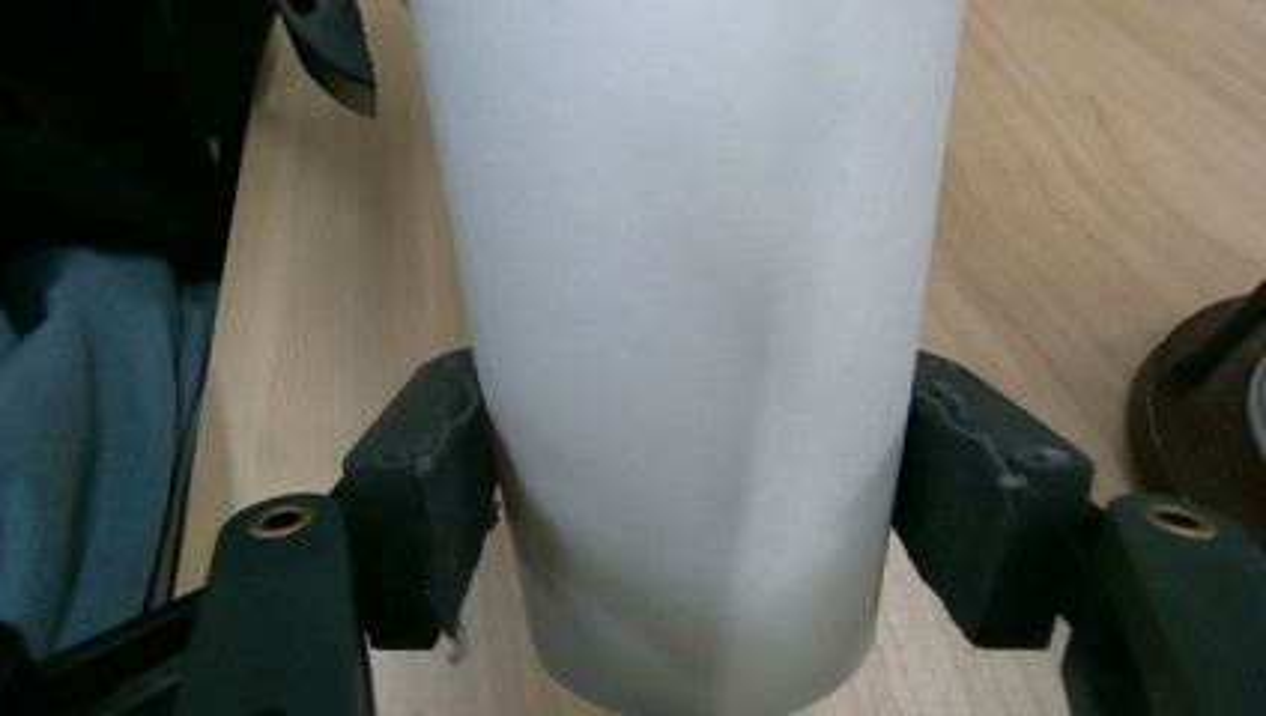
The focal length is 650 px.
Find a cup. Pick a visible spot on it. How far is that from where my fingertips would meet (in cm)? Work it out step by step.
Where the fingertips would meet: pixel (682, 395), depth ≈ 11.2 cm
Cup: pixel (688, 299), depth ≈ 6.1 cm
Forward = object depth - fingertip depth = 6.1 - 11.2 = -5.1 cm
Right of the fingertips ≈ -0.4 cm
Down from the fingertips ≈ -1.2 cm
Total distance = √(forward² + right² + down²) = √((-5.1)² + (-0.4)² + (-1.2)²) = 5.3 cm
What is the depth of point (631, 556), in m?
0.074
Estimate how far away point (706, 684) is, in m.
0.081
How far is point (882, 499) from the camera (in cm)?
7.9
